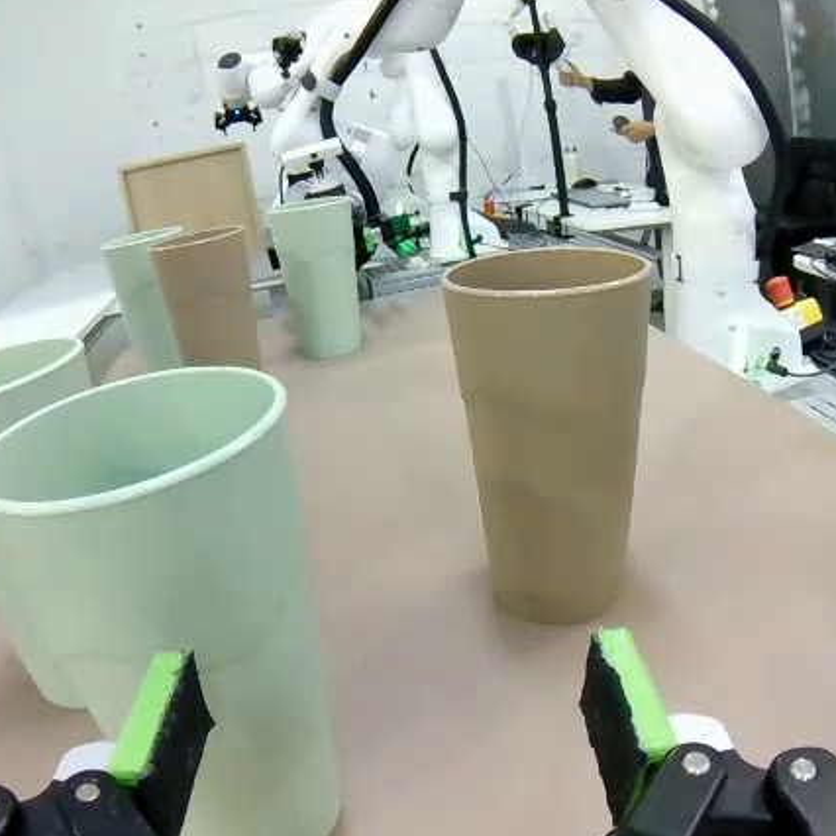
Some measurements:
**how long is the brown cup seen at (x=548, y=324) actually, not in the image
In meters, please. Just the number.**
0.173

